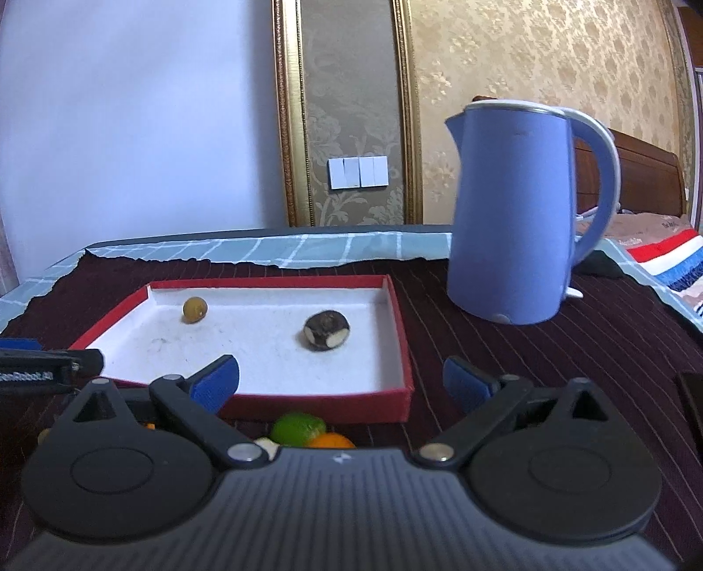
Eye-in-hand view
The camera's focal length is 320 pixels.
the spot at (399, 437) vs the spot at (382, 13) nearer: the spot at (399, 437)
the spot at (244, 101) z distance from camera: 34.3 in
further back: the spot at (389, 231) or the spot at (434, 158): the spot at (434, 158)
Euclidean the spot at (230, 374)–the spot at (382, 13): 41.8 in
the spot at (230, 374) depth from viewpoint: 4.4 in
